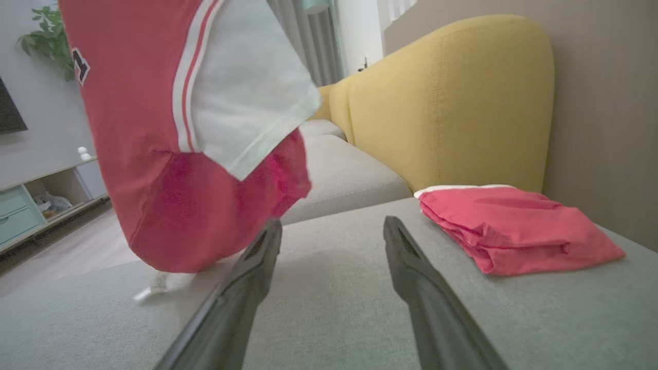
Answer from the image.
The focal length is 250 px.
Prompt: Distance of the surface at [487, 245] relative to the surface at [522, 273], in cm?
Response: 4.0 centimeters

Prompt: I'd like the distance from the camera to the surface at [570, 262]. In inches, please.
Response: 9.6 inches

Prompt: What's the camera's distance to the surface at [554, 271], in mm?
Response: 245 millimeters

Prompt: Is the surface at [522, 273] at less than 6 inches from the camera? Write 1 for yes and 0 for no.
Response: 0

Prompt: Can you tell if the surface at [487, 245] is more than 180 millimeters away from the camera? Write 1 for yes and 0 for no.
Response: 1

